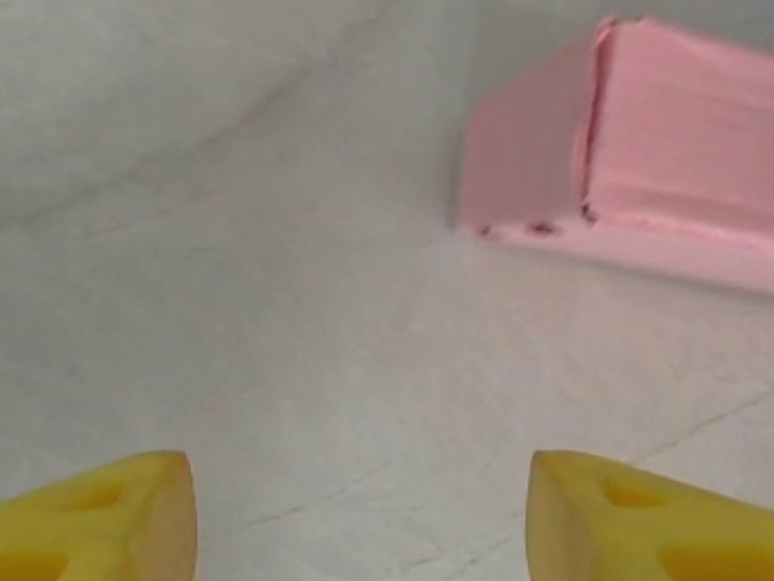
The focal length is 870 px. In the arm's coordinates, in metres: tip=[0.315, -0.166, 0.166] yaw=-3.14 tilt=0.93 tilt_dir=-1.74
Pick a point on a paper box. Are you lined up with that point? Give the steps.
Paper box: pixel (764, 180)
Spot straight below the gripper: (231, 559)
Error right in the picture ≈ 0.092 m
Error up in the picture ≈ 0.065 m
Picture right, in the arm's axes = (cos(yaw), sin(yaw)) = (cos(-3.14), sin(-3.14)) = (-1.000, -0.002)
Picture up, in the arm's axes = (-sin(yaw), cos(yaw)) = (0.002, -1.000)
Move = error right × picture right + error up × picture up = 0.092 × (-1.000, -0.002) + 0.065 × (0.002, -1.000) = (-0.092, -0.065) m
New position = tip + move = (0.315, -0.166) + (-0.092, -0.065) = (0.223, -0.231) m
Distance to move = √((-0.092)² + (-0.065)²) = 0.113 m
Lined up (within 0.02 m)? 0.113 ≥ 0.02, so no
